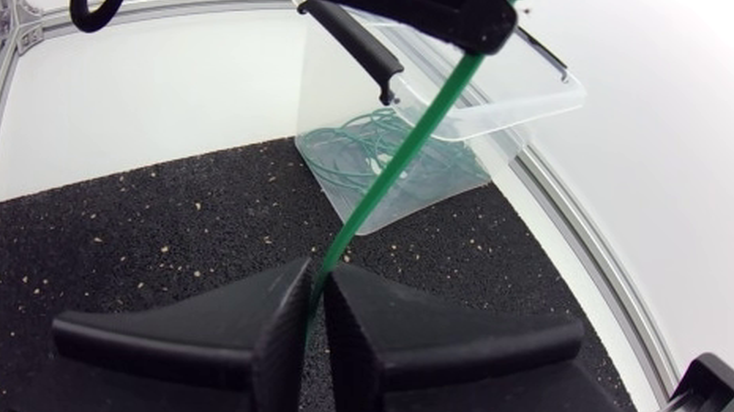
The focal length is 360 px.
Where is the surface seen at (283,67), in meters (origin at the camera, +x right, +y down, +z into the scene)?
(-0.119, -0.201, 0.483)

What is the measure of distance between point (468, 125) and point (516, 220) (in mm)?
278

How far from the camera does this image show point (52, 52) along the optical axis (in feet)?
1.145

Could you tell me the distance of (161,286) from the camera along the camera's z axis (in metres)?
0.248

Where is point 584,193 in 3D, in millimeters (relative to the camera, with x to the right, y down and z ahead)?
(334, -11, 476)

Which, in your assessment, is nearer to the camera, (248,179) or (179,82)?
(248,179)

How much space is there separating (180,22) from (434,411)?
633mm

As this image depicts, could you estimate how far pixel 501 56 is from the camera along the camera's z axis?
408mm

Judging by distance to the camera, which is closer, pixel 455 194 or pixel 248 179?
pixel 248 179

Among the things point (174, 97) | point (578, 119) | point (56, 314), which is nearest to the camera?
point (56, 314)

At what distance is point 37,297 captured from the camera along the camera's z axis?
191mm

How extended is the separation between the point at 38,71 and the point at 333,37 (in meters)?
0.456

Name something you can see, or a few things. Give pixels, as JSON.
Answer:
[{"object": "green cable tie", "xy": [408, 142]}, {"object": "transparent bin", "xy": [550, 104]}]

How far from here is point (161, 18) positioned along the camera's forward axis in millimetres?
473

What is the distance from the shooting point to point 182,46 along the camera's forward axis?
443mm

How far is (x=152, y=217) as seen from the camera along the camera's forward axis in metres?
0.277

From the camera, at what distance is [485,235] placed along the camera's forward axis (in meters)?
0.403

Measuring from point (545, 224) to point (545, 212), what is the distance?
2.6 cm
